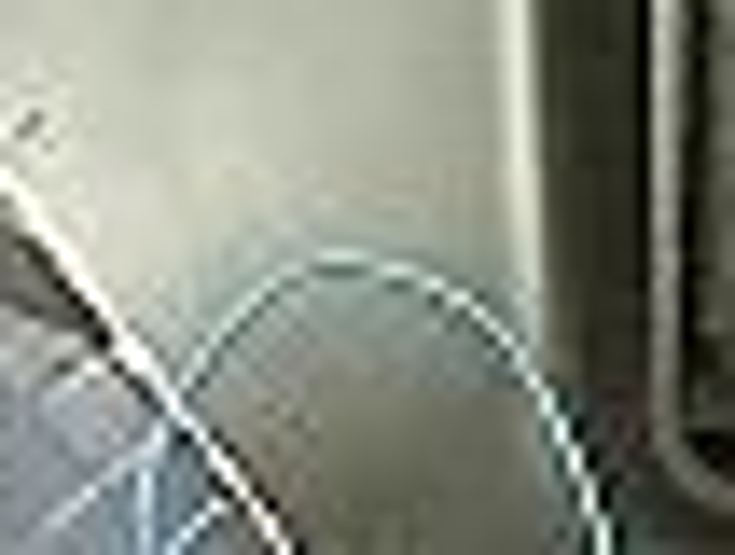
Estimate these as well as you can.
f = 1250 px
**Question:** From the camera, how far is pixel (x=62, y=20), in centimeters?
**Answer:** Depth: 37.0 centimeters.

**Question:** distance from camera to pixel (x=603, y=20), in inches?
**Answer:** It's about 14.7 inches away.

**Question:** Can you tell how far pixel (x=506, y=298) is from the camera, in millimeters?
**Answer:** That's 387 millimeters.

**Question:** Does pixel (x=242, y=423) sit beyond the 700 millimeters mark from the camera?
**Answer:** no

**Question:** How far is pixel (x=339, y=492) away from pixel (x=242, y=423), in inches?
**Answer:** Around 1.4 inches, point to point.

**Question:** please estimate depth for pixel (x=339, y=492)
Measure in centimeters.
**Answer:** About 37.7 centimeters.

